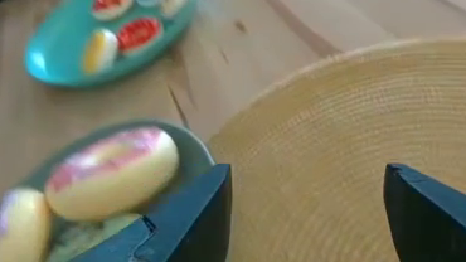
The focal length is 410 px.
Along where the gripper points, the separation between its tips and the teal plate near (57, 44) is 351 mm.
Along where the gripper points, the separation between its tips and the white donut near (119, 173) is 113 mm.
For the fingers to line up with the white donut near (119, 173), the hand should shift 102 mm to the left.
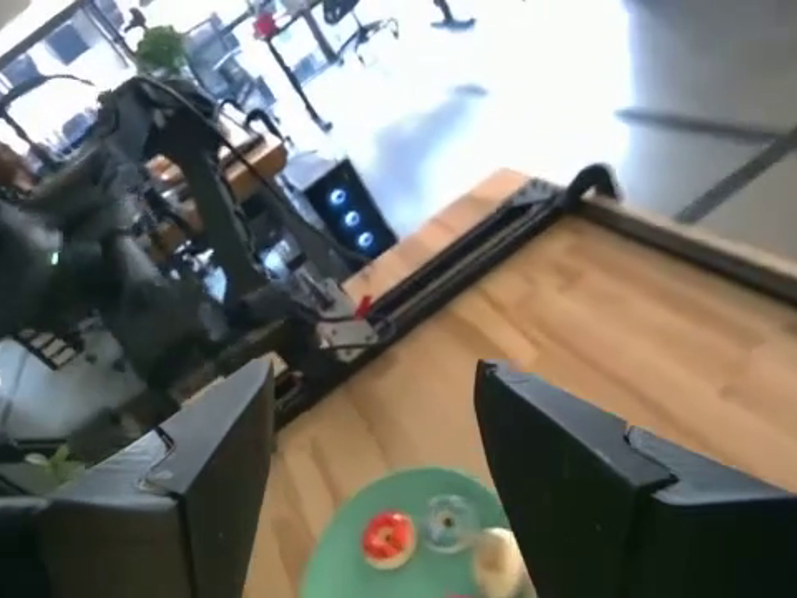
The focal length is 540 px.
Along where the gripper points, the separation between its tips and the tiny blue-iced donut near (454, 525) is 249 mm.
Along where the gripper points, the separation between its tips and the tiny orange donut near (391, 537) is 263 mm.
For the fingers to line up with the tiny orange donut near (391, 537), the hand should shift 37 mm to the right.
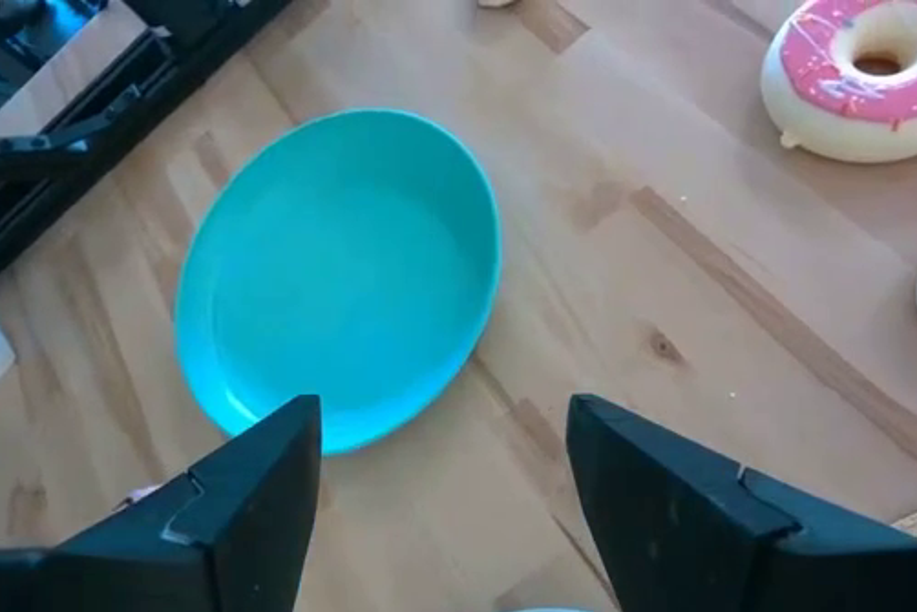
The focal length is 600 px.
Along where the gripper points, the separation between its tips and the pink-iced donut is 151 mm.
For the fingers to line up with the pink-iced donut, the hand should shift 170 mm to the right.
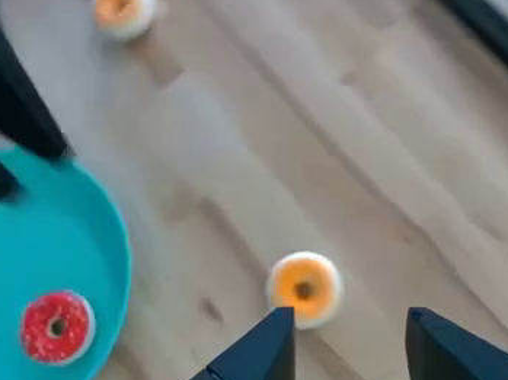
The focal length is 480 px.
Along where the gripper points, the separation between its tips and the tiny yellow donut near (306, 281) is 196 mm.
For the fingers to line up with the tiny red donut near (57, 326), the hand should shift 186 mm to the left.
